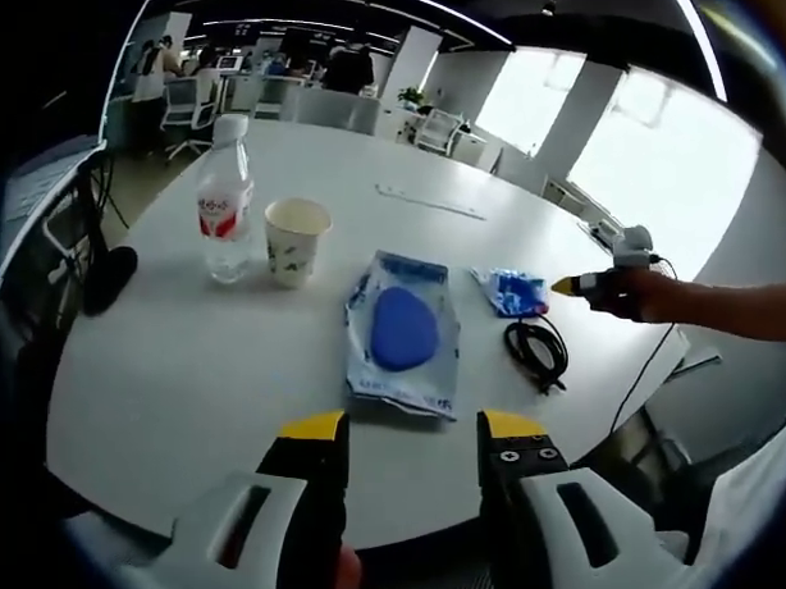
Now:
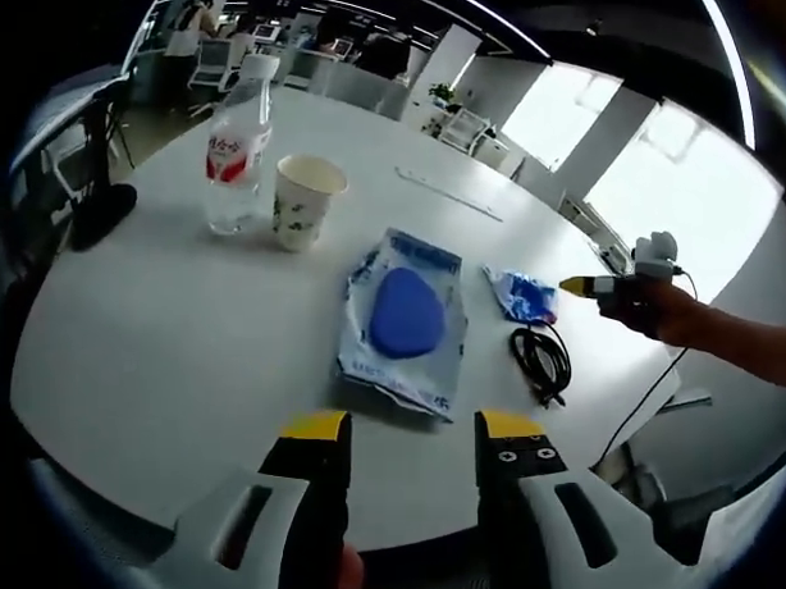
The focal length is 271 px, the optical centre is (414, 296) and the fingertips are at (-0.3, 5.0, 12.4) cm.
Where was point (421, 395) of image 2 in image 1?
[425, 400]
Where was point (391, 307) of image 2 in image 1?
[388, 326]
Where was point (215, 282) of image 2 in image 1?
[224, 328]
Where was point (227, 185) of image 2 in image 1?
[222, 239]
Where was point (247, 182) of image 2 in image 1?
[240, 233]
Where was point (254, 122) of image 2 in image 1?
[236, 178]
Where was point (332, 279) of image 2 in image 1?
[331, 309]
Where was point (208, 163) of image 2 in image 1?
[201, 222]
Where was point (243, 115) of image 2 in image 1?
[225, 172]
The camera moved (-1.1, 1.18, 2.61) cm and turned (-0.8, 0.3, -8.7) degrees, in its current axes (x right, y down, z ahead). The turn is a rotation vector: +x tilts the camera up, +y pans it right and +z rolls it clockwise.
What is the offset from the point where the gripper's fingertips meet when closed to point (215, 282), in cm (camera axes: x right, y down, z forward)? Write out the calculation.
Same point in image 1: (224, 328)
Lens distortion: too large to triangulate
Depth: about 18.7 cm
Right of the camera: about -17.0 cm
Down from the camera: about -1.2 cm
From the fingertips = (right, down, depth) - fingertips = (-17.0, -1.2, 18.7) - (-0.3, 5.0, 12.4) = (-16.7, -6.2, 6.3) cm
Would closing now pinch that exact spot? no
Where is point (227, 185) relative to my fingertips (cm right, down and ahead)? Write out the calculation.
Same point in image 1: (222, 239)
Lens distortion: too large to triangulate
Depth: about 17.7 cm
Right of the camera: about -16.0 cm
Down from the camera: about -9.6 cm
From the fingertips = (right, down, depth) - fingertips = (-16.0, -9.6, 17.7) - (-0.3, 5.0, 12.4) = (-15.7, -14.6, 5.3) cm
Would closing now pinch that exact spot? no
